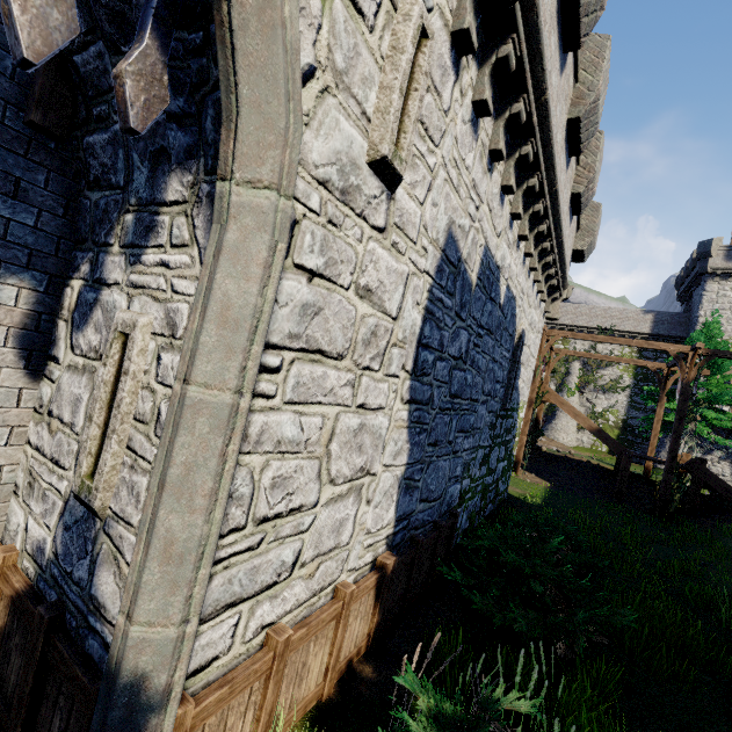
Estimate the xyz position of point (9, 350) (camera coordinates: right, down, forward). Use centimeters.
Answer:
(-324, -14, 336)

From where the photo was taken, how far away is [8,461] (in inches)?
138

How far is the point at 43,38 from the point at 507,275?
792cm

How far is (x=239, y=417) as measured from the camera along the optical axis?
2.20m

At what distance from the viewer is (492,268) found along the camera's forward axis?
707cm

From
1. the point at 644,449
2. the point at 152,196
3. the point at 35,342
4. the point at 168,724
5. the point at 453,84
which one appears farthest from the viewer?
the point at 644,449

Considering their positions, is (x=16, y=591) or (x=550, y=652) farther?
(x=550, y=652)

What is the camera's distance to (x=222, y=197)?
6.94ft

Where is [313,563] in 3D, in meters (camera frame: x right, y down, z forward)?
(-0.51, 1.91, 3.60)

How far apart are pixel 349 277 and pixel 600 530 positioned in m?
13.9

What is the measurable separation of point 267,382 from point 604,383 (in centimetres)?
4800

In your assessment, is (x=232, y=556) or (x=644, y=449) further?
(x=644, y=449)

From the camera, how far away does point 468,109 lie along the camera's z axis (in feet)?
15.7

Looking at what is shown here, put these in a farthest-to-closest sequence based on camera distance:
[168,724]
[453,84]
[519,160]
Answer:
[519,160] > [453,84] > [168,724]

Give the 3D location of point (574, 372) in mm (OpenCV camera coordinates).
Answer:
(24111, 794, 43037)

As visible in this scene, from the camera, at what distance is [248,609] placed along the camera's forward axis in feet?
9.60

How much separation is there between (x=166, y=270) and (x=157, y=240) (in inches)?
12.2

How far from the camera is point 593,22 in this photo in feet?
20.6

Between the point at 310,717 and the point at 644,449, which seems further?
the point at 644,449

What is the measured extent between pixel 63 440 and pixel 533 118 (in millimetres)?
7601

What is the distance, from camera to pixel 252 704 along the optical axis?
2.95m

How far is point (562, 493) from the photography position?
57.3ft

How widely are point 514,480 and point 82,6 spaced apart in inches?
769
